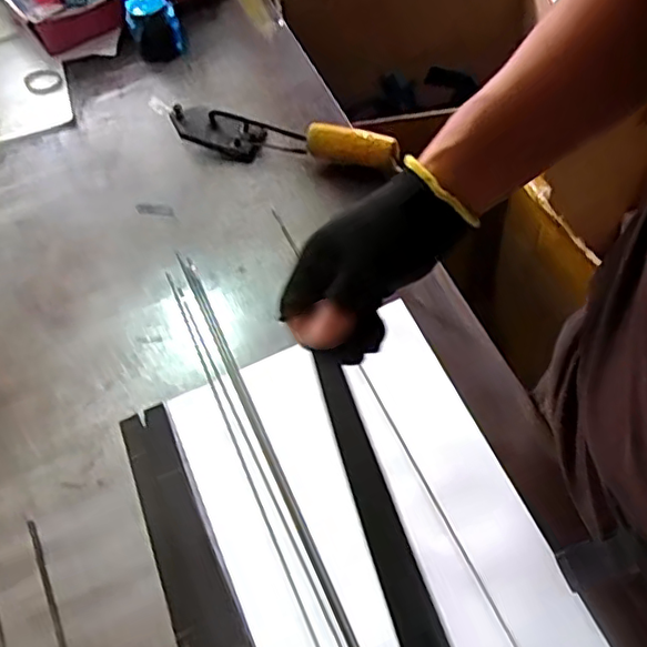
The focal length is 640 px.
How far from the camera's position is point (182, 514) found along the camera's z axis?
563 mm

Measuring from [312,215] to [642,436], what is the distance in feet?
1.582

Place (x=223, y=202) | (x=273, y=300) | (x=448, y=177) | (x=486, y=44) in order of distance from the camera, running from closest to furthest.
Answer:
(x=448, y=177), (x=273, y=300), (x=223, y=202), (x=486, y=44)

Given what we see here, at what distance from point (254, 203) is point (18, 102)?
37.2cm

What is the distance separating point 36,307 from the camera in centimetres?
70.8

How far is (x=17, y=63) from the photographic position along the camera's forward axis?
3.095ft

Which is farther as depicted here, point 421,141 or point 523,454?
point 421,141

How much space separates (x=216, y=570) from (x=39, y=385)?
264 mm

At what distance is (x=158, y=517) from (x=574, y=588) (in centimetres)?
34.7

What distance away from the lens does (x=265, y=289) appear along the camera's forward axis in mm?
684

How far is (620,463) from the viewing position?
1.104ft

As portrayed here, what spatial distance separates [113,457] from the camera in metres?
0.609

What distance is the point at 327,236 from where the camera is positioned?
44.8 centimetres

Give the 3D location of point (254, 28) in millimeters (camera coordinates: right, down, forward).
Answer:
(-86, -400, 924)

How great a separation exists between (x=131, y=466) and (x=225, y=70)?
1.713 ft

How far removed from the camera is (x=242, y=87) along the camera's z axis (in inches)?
33.30

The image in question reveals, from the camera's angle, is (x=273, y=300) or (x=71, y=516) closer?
(x=71, y=516)

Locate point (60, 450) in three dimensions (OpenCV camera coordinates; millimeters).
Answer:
(-233, 117, 620)

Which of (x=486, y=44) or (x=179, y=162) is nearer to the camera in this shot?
(x=179, y=162)

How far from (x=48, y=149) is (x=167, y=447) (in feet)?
1.432

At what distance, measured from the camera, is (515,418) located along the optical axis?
1.867 ft

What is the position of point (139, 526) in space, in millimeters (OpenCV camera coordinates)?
(-151, 173, 563)

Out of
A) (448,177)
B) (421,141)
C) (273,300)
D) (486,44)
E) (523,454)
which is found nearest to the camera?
(448,177)
